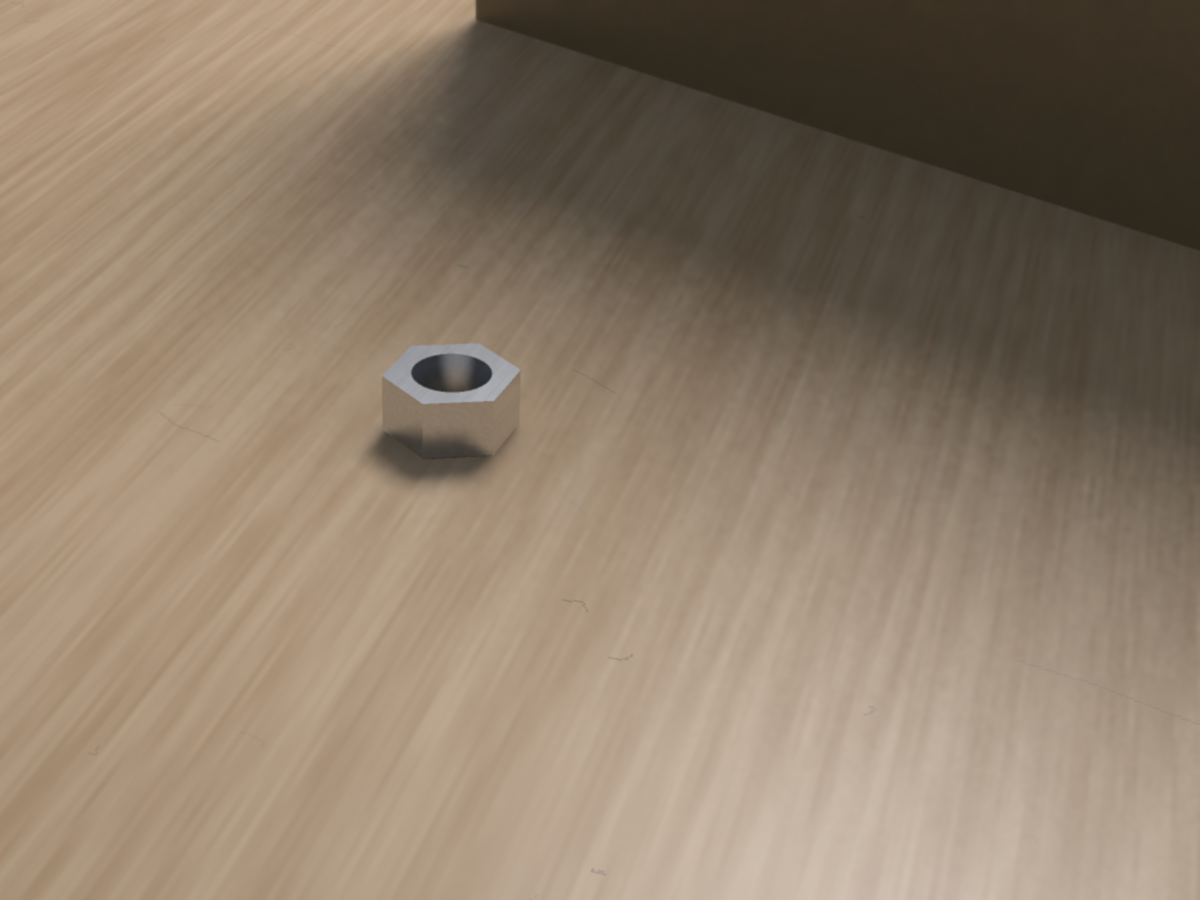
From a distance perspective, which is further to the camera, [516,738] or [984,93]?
[984,93]

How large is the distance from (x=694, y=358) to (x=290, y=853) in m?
0.139

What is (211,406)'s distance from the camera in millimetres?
324

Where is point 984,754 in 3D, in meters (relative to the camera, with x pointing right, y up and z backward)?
(0.050, -0.039, -0.256)

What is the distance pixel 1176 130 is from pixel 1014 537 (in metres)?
0.126

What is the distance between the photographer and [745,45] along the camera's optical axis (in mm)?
446

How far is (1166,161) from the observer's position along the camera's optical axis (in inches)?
15.45

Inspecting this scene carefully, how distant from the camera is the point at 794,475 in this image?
314mm

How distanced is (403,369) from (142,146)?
12.9cm

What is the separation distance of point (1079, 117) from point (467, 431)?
0.530 feet

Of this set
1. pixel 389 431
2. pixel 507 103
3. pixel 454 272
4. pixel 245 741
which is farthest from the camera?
pixel 507 103

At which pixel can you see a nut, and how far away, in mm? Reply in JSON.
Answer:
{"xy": [451, 400], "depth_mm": 308}

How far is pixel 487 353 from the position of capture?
322 mm

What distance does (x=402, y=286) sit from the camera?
0.365 metres

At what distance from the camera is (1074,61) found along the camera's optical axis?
39.7 cm

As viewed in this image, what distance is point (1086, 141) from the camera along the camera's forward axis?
0.402 meters

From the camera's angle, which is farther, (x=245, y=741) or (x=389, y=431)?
(x=389, y=431)

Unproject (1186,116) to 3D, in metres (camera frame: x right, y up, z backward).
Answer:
(0.114, 0.065, -0.386)
